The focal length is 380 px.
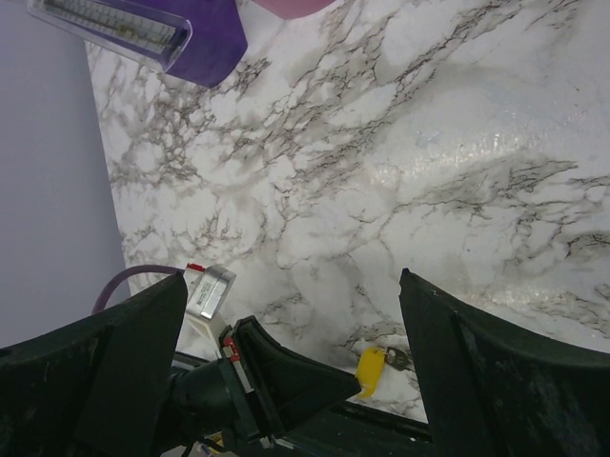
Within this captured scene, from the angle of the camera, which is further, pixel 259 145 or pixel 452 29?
pixel 259 145

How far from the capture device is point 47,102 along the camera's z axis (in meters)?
0.766

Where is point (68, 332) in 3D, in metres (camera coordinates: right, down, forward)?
(-0.056, 0.024, 0.087)

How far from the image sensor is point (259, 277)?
477 mm

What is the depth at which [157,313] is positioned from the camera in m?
0.119

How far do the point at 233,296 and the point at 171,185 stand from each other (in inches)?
8.66

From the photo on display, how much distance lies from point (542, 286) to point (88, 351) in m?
0.275

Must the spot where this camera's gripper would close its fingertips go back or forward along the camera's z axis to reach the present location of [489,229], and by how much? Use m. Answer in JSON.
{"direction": "forward", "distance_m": 0.127}

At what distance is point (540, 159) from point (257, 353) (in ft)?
0.861

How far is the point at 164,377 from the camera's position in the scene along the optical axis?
0.125 metres

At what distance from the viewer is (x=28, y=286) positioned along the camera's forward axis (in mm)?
714

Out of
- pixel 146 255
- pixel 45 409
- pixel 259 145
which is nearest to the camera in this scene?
pixel 45 409

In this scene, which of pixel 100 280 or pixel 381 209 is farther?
pixel 100 280

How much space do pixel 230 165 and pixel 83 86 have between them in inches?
22.25

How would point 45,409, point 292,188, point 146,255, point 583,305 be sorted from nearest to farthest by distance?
point 45,409 → point 583,305 → point 292,188 → point 146,255

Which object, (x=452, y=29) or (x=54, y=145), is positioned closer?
(x=452, y=29)

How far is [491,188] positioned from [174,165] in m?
0.472

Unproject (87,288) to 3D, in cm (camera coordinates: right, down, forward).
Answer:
(-46.5, 12.3, 78.2)

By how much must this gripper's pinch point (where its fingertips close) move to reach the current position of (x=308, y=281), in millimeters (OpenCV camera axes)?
(7, 37, 268)

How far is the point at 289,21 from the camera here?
1.253 ft

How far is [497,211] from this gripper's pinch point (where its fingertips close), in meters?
0.191

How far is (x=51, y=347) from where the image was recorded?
7.6cm

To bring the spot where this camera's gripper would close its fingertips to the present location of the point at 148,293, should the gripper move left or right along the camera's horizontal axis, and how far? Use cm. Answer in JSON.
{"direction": "left", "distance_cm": 4.5}

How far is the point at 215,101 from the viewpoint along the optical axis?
0.488 meters

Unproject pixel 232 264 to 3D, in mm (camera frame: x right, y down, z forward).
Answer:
(-104, 46, 516)

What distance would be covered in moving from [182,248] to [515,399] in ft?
1.949

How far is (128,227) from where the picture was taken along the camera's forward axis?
2.494 ft
